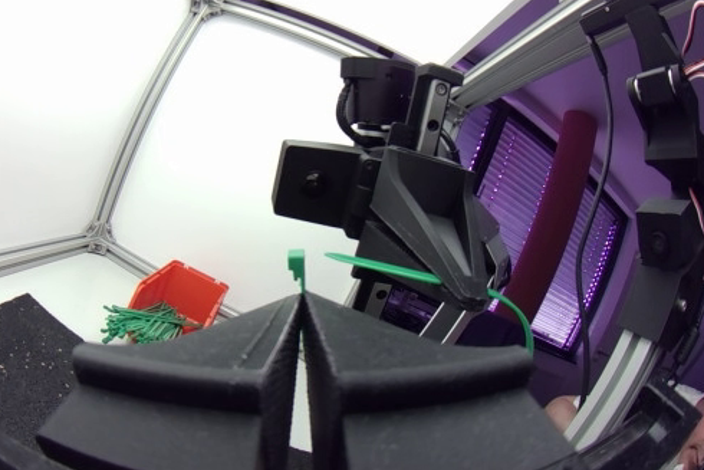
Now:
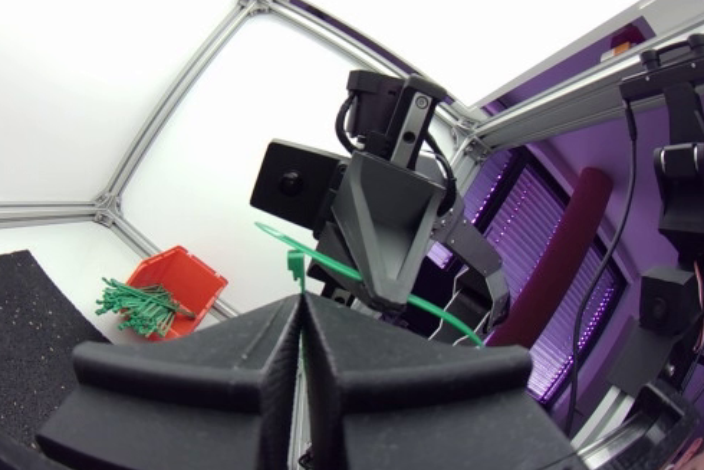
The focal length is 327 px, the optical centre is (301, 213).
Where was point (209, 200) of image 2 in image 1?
[196, 209]
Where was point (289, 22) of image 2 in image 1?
[244, 19]
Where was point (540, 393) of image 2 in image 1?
[562, 340]
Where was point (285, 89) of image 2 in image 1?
[251, 86]
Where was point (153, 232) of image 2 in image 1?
[148, 252]
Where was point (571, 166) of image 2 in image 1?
[551, 111]
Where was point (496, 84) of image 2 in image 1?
[460, 41]
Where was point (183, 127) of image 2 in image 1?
[158, 142]
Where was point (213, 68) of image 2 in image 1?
[177, 78]
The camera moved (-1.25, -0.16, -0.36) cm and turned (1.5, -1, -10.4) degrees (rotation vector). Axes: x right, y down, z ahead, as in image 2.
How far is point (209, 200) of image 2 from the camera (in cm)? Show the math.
In image 1: (196, 209)
Lens distortion: small
Without the rotation = (196, 209) rotated by (-1.5, 1, 10.4) degrees = (204, 199)
Shift in x = 204 - 209 = -5 px, too small to triangulate
Depth by eye ~ 80.9 cm
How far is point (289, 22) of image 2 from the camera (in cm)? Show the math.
In image 1: (244, 19)
Lens distortion: too large to triangulate
Depth by eye ~ 78.4 cm
